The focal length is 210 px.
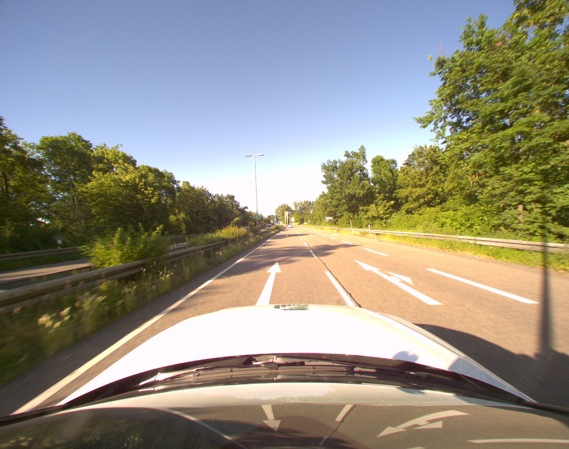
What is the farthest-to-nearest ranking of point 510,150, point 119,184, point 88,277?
point 119,184, point 510,150, point 88,277

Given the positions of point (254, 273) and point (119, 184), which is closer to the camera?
point (254, 273)

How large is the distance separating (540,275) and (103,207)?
1215 inches

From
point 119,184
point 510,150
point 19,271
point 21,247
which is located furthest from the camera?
point 119,184

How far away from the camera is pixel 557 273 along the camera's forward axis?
5950 millimetres

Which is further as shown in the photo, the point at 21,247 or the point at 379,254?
the point at 21,247

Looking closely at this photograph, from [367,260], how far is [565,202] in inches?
278

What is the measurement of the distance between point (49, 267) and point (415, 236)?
20.6 meters

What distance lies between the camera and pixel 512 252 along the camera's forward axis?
25.5 feet

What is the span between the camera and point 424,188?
108ft

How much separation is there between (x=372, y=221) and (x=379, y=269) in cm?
2686

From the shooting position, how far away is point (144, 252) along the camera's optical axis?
5.39 m

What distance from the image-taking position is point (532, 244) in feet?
23.9

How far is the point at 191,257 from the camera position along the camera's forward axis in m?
8.33

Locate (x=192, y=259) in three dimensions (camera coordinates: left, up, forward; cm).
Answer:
(319, -120, 704)

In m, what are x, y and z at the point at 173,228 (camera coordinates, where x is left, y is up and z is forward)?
(16.55, -0.73, 30.71)

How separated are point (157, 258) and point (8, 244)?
53.3 feet

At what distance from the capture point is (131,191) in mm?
24572

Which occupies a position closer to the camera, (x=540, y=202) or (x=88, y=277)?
(x=88, y=277)

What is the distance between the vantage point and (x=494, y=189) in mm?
9252

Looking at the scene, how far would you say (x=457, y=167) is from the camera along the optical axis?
39.0 ft

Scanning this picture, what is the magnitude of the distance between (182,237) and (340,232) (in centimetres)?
2305

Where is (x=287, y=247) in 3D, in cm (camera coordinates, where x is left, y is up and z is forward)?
(9, -159, 1421)
